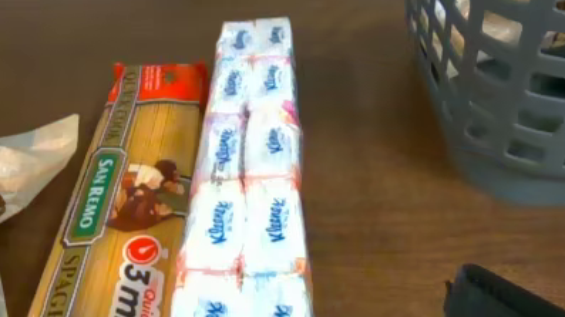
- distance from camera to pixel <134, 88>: 14 inches
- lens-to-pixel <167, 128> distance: 13 inches
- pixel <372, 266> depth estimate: 11 inches
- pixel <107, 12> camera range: 21 inches
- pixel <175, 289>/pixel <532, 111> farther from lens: pixel <532, 111>
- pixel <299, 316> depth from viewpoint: 7 inches
